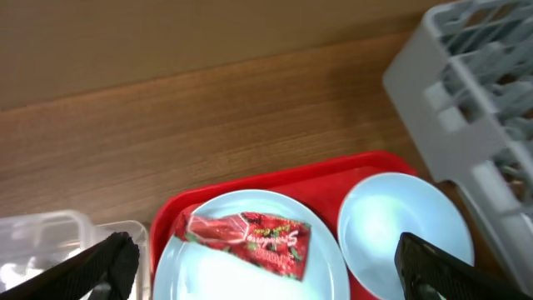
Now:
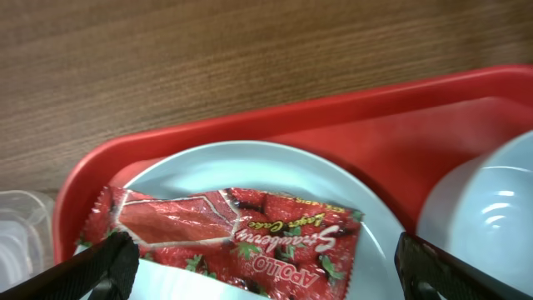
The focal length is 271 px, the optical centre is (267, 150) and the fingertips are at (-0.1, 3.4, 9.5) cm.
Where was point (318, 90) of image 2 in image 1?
[285, 166]
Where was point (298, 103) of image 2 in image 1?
[274, 172]
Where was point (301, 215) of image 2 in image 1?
[279, 225]
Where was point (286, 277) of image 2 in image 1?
[273, 260]
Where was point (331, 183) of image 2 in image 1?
[293, 210]
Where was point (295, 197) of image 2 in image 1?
[275, 216]
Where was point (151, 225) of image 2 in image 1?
[205, 231]
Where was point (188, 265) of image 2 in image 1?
[223, 250]
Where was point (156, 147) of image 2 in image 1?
[204, 195]
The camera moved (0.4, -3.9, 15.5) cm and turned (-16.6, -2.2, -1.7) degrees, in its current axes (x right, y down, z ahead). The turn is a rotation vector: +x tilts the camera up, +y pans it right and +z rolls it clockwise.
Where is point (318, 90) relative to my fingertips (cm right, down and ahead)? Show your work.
Same point in image 1: (285, 166)
Lens distortion: small
Corrected for the turn = (285, 166) rotated by (16.6, 2.2, 1.7) degrees = (297, 87)
Shift in x = 297 - 318 = -21 px
Pixels from centre = 297 - 267 = 30 px
Depth = (focal length * move right - pixels from centre * move ahead) / shift = (271 * 0.4 - 30 * 15.5) / (-21) = (108.4 - 465) / (-21) = -356.6 / (-21) = 17.0 cm
Right of the camera = (x - centre x) * depth / focal length = (318 - 267) * 17.0 / 271 = 3.2 cm
Down from the camera = (y - centre y) * depth / focal length = (90 - 150) * 17.0 / 271 = -3.8 cm
From the fingertips = (right, down, depth) - fingertips = (3.2, -3.8, 17.0) - (-0.1, 3.4, 9.5) = (3.3, -7.2, 7.5) cm
Would the fingertips close on that exact spot? no
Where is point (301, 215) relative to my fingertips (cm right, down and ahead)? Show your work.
Same point in image 1: (279, 225)
Lens distortion: small
Corrected for the turn = (279, 225) rotated by (16.6, 2.2, 1.7) degrees = (288, 145)
Shift in y = 145 - 215 = -70 px
Pixels from centre = 145 - 150 = -5 px
Depth = (focal length * move down - pixels from centre * move ahead) / shift = (271 * (-3.9) - (-5) * 15.5) / (-70) = (-1056.9 - (-77.5)) / (-70) = -979.4 / (-70) = 14.0 cm
Right of the camera = (x - centre x) * depth / focal length = (301 - 267) * 14.0 / 271 = 1.8 cm
Down from the camera = (y - centre y) * depth / focal length = (215 - 150) * 14.0 / 271 = 3.4 cm
From the fingertips = (right, down, depth) - fingertips = (1.8, 3.4, 14.0) - (-0.1, 3.4, 9.5) = (1.9, 0.0, 4.5) cm
Would the fingertips close on that exact spot? no
